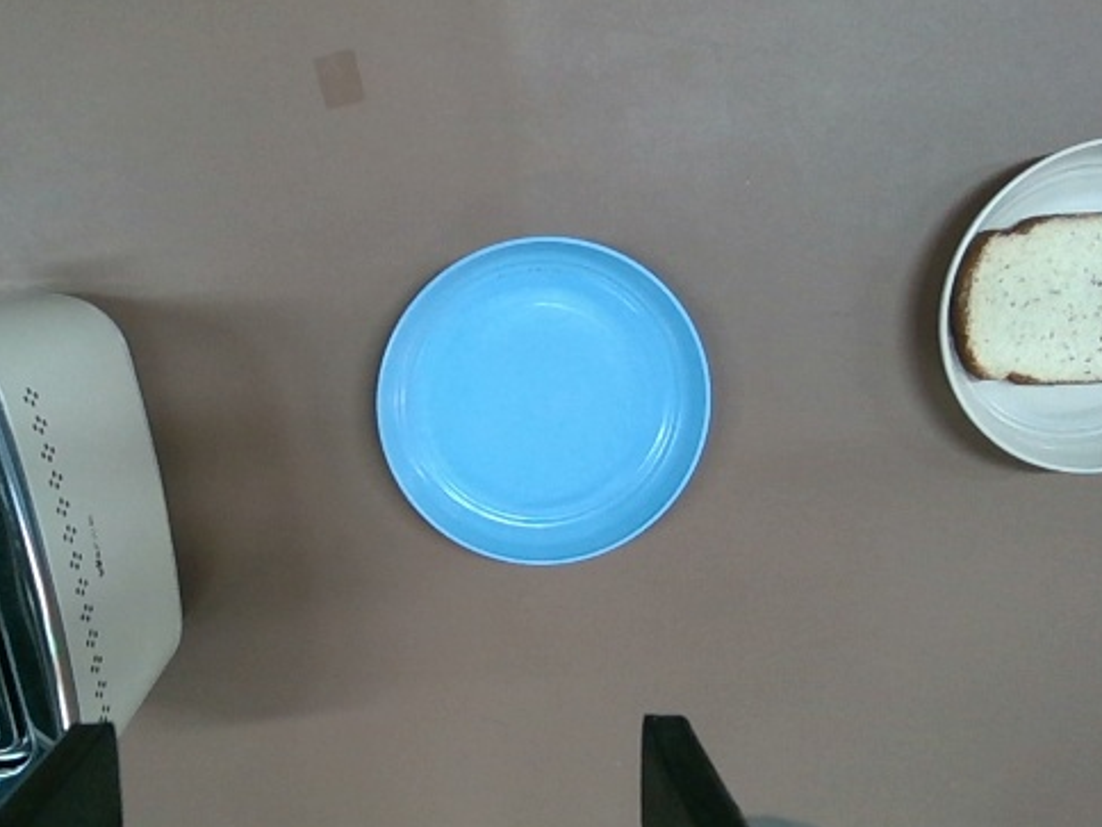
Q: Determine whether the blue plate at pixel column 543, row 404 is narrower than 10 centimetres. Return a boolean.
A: false
